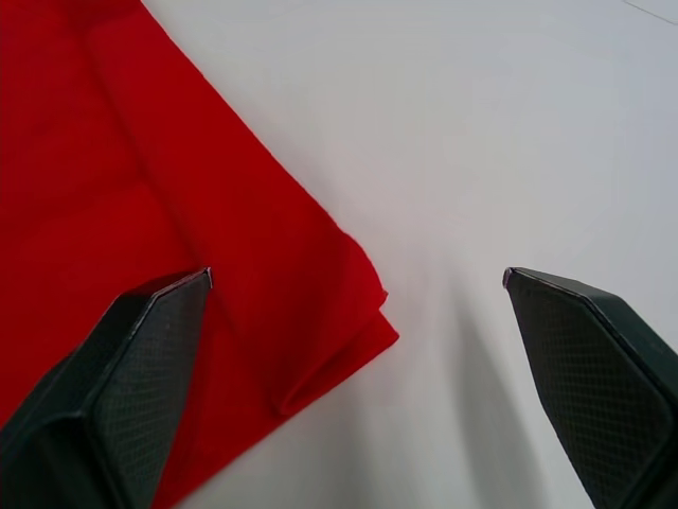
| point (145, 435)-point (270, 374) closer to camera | point (145, 435) |
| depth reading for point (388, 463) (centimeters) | 9.8 |
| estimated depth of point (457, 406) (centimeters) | 10.5 |
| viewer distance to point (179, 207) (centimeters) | 13.3 |
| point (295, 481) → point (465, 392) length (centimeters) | 4.7 |
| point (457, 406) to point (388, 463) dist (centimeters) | 2.2 |
